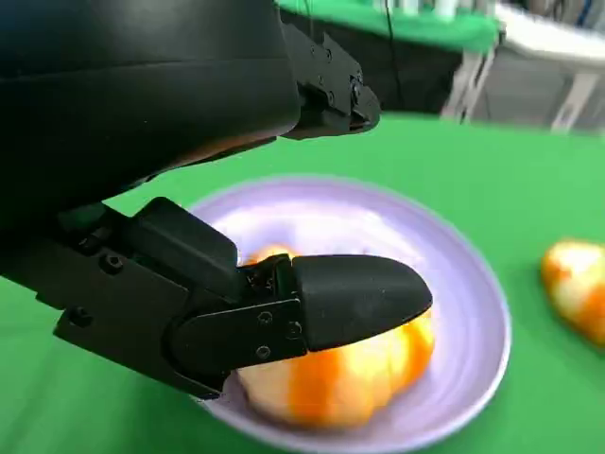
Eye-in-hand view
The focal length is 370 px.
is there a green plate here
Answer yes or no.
No
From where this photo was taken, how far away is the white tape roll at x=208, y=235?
Can't see any white tape roll
Quick one: depth of the bread at x=325, y=391?
141 mm
I want to know how far the point at x=496, y=207 is from the camera.
336 mm
Check whether the camera can see a plate. Answer yes or no.
Yes
